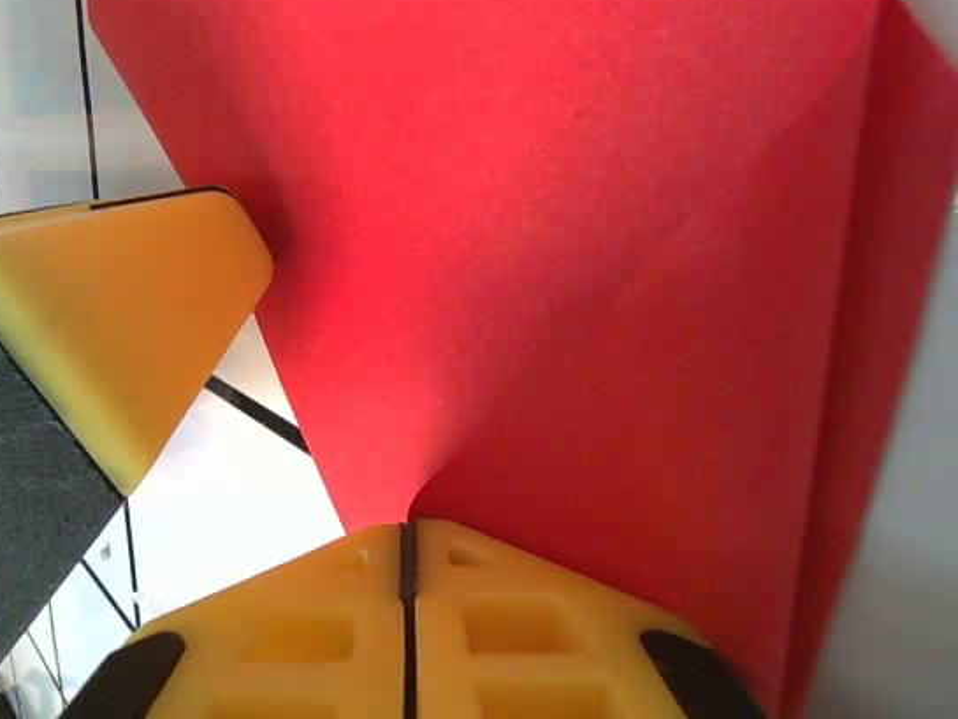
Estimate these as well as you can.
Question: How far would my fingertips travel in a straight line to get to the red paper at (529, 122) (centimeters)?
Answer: 5.9 centimeters.

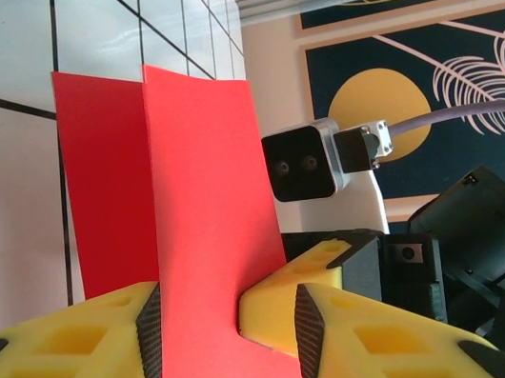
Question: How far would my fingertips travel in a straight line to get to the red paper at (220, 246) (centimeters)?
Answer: 3.9 centimeters.

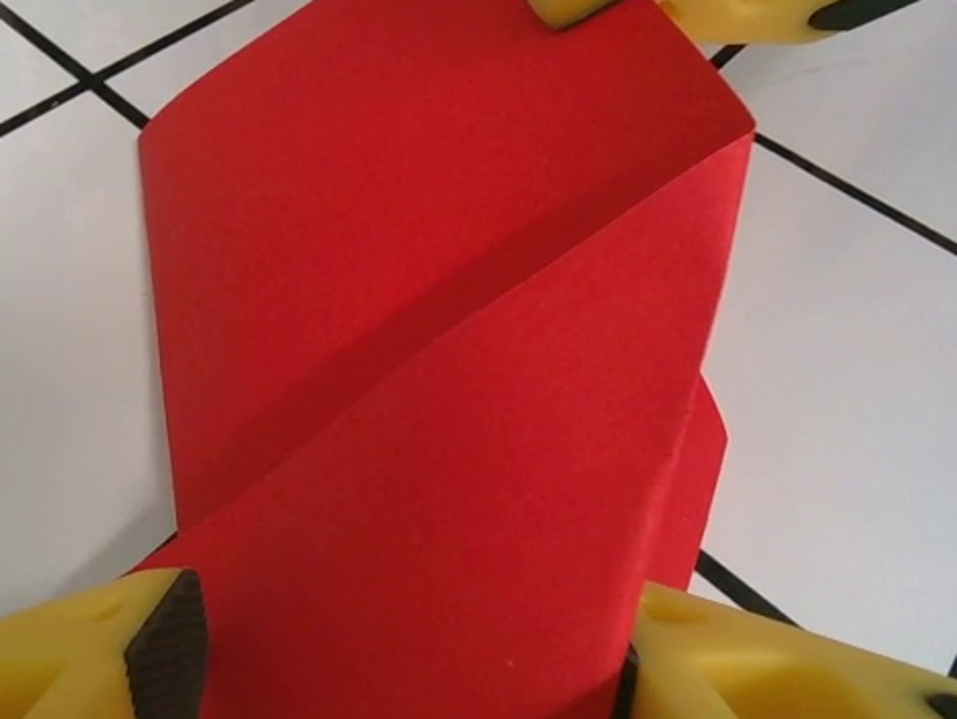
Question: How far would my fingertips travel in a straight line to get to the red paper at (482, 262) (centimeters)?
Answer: 4.6 centimeters.

